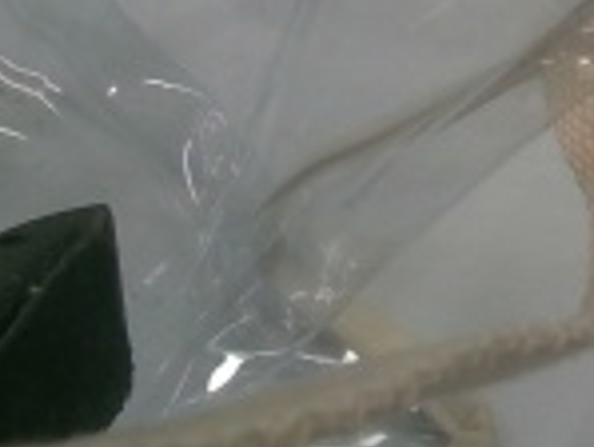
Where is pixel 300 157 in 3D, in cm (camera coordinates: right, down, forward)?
(0.2, -1.9, 24.6)

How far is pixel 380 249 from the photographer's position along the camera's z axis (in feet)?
0.714

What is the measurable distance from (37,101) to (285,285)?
0.329 ft

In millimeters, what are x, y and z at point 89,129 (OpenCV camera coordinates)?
(-57, -27, 254)

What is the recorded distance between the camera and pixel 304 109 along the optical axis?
0.852ft

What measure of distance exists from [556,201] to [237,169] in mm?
88

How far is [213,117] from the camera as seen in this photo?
0.846 feet

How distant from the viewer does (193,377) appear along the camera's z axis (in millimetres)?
191

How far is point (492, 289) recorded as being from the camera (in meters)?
0.212

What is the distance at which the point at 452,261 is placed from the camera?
8.61 inches

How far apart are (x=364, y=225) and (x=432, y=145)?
0.036 m

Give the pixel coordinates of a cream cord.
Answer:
[185, 441]

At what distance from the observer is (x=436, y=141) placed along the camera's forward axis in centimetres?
24.6

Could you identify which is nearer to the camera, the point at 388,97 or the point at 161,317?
the point at 161,317

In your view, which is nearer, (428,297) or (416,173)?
(428,297)

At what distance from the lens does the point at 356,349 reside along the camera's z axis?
196 mm

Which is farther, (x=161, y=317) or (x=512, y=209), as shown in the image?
(x=512, y=209)

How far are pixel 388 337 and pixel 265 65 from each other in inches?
4.28
